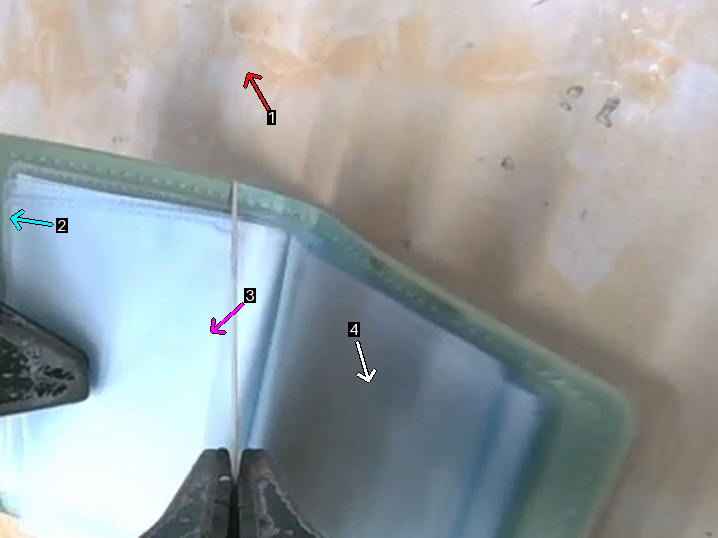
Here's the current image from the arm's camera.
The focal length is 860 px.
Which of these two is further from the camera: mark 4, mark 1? Mark 1 is further away.
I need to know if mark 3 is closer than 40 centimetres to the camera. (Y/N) Y
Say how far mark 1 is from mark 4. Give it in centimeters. About 7.9 centimetres, straight-line.
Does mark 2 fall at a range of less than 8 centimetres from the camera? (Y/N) N
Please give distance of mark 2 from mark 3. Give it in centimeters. Estimated: 5.0 centimetres.
